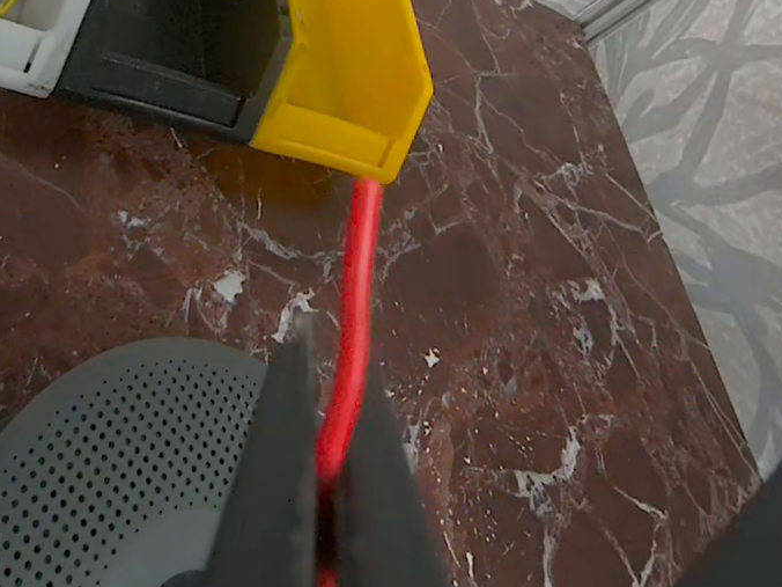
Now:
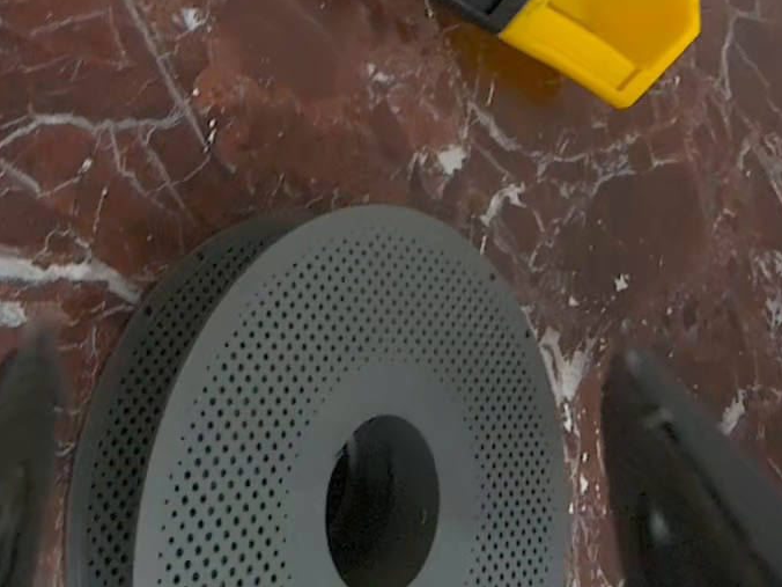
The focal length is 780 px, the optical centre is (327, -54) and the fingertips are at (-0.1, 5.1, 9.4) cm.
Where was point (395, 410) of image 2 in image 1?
[191, 564]
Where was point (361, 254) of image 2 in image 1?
[120, 401]
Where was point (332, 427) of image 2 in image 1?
out of view
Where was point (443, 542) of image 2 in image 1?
out of view
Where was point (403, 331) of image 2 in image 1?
[183, 472]
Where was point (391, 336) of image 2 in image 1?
[171, 481]
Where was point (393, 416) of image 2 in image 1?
[190, 571]
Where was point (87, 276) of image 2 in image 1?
out of view
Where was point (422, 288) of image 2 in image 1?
[199, 417]
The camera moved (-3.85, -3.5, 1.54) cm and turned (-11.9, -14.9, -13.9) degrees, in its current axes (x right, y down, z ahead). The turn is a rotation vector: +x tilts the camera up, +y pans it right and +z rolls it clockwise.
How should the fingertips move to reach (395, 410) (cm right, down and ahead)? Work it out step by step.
In image 1: (191, 564)
Lens distortion: small
Without the rotation = (191, 564) rotated by (11.9, 14.9, 13.9) degrees = (293, 303)
Disparity in y = 303 − 410 = -107 px
Pixels from centre = 303 − (-54) = 357 px
Depth = (focal length × move down − pixels from centre × move ahead) ÷ disparity = (780 × (-3.5) − 357 × 1.54) ÷ (-107) = (-2730 − 549.78) ÷ (-107) = -3279.78 ÷ (-107) = 30.7 cm
Right of the camera ≈ 2.7 cm
Down from the camera ≈ 17.1 cm
From the fingertips = (right, down, depth) − fingertips = (2.7, 17.1, 30.7) − (-0.1, 5.1, 9.4) = (2.8, 12.0, 21.3) cm
If I closed now, would that point be between the fingertips? no
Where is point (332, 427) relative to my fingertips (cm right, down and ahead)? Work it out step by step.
In image 1: out of view, so can't triangulate
Estimated depth ≈ 28.6 cm
Right of the camera ≈ 0.2 cm
Down from the camera ≈ 16.5 cm
From the fingertips = (right, down, depth) − fingertips = (0.2, 16.5, 28.6) − (-0.1, 5.1, 9.4) = (0.3, 11.4, 19.2) cm
If I closed now, would that point be between the fingertips? no
